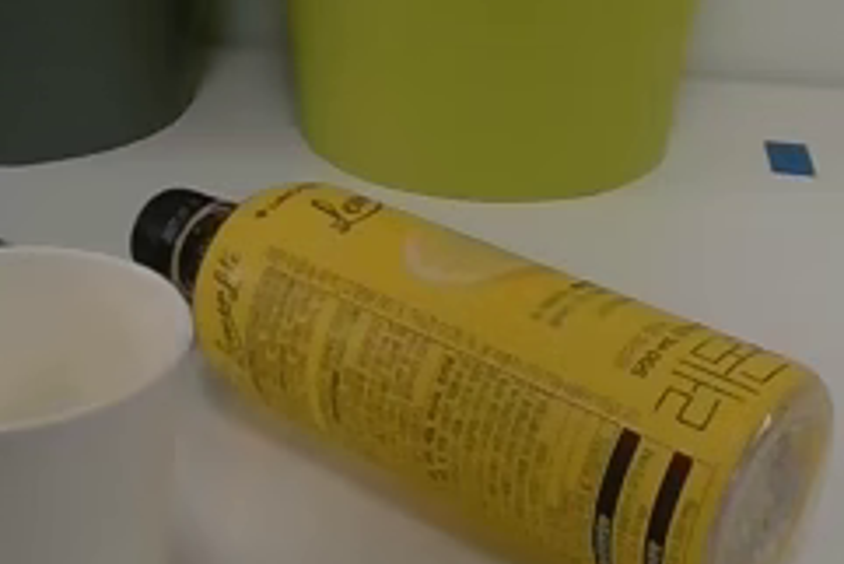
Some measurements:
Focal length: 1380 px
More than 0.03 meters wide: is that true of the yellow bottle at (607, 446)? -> Yes.
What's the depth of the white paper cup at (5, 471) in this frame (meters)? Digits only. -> 0.234
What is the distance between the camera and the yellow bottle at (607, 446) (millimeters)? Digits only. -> 295
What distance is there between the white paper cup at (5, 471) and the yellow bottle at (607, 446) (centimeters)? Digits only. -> 12.3
